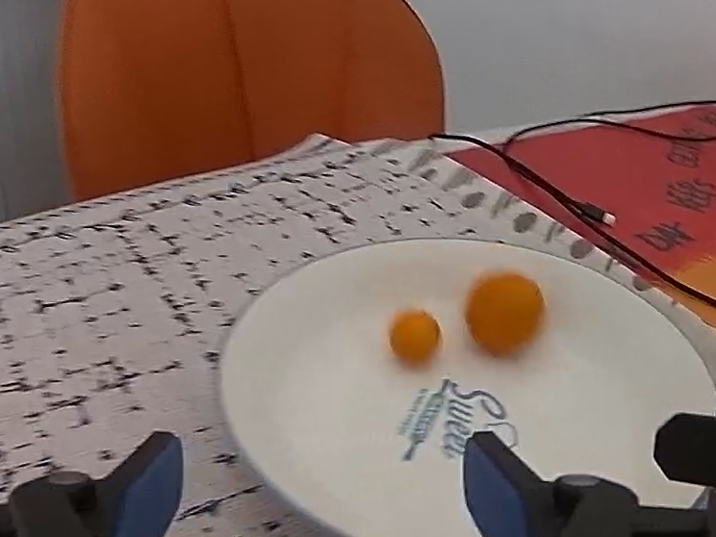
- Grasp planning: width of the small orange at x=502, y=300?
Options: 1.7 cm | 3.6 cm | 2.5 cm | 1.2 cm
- 3.6 cm
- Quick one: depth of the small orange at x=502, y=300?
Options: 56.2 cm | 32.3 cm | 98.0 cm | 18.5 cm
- 32.3 cm
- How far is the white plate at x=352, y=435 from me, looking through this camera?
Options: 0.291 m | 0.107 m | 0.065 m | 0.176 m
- 0.291 m
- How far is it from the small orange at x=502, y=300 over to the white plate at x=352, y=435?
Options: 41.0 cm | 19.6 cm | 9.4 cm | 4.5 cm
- 9.4 cm
